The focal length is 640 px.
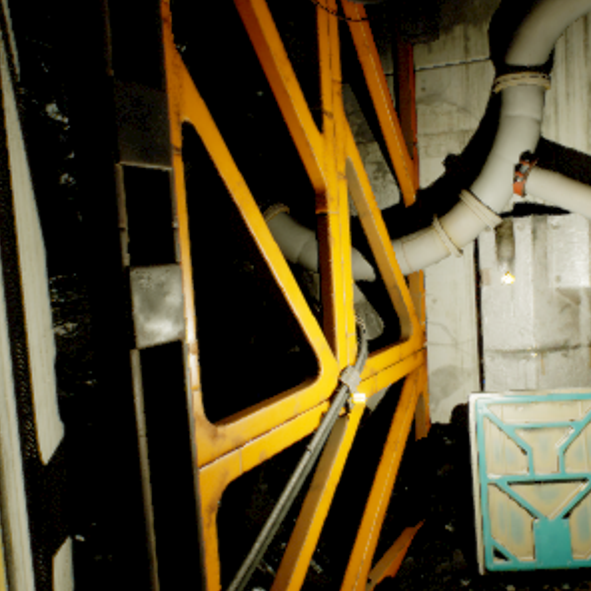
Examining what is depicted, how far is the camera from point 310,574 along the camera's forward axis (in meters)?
6.87

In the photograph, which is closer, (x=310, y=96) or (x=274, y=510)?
(x=274, y=510)

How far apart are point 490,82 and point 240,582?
6.11m

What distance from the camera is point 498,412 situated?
702 cm

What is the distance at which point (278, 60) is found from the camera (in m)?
5.25

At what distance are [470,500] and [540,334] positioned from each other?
2422mm

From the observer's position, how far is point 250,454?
4831 mm

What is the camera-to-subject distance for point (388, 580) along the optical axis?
687cm

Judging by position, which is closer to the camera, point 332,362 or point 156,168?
point 156,168

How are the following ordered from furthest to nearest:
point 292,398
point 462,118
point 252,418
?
point 462,118 > point 292,398 > point 252,418

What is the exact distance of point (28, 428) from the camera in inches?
156

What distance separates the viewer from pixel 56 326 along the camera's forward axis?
18.7 ft

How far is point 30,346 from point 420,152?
539 cm

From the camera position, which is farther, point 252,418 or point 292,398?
point 292,398

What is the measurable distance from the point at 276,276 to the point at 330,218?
1.09 metres

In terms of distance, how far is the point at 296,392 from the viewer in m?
5.43

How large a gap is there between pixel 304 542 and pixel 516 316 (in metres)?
3.56

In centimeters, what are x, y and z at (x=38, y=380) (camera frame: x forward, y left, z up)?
(456, 164, -56)

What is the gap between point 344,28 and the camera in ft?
22.8

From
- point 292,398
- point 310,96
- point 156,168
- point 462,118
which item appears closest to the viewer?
point 156,168

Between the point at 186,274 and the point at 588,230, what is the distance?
478 centimetres

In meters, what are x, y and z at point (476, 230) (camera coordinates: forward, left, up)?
(7.17, -2.12, 0.75)

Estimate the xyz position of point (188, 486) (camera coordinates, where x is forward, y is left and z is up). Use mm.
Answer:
(4232, 643, -1212)
